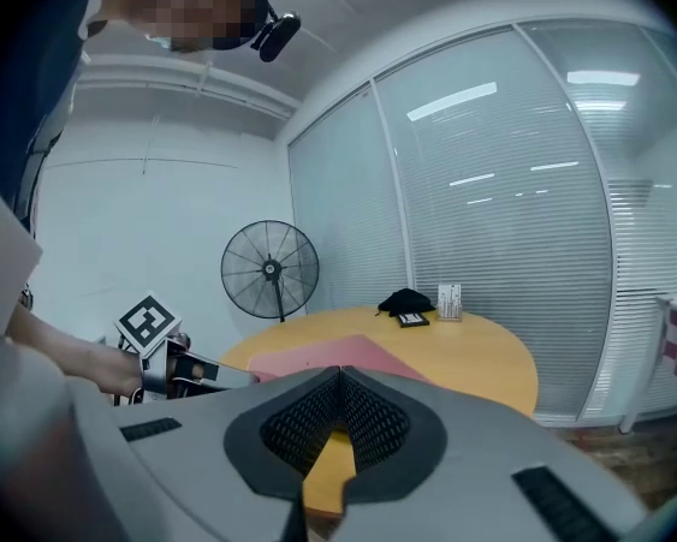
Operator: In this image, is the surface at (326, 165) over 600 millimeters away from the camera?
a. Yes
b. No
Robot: a. Yes
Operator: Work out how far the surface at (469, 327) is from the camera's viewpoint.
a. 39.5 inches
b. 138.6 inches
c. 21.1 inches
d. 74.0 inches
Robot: c. 21.1 inches
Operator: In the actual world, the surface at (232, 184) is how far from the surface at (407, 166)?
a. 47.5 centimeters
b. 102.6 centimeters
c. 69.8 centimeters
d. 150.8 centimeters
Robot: d. 150.8 centimeters
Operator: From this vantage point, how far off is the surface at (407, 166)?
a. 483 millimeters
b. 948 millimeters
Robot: b. 948 millimeters
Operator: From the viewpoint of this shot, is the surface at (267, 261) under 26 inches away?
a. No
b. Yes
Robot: a. No
